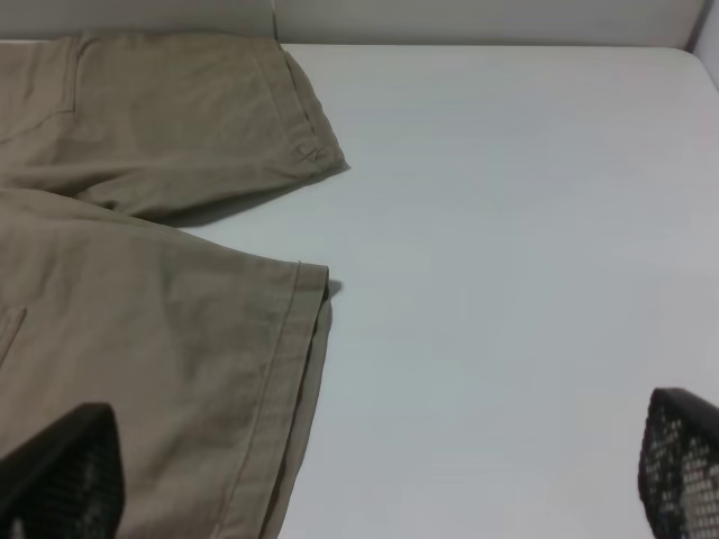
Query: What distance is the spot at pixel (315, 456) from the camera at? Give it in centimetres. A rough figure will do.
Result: 35 cm
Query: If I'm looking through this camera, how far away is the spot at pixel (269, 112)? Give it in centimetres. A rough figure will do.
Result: 53 cm
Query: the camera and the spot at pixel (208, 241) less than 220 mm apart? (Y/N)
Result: N
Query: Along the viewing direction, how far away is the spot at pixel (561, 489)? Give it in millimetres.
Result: 338 mm
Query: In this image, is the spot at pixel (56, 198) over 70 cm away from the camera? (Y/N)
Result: N
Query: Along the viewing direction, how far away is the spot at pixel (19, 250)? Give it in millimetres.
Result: 420 mm
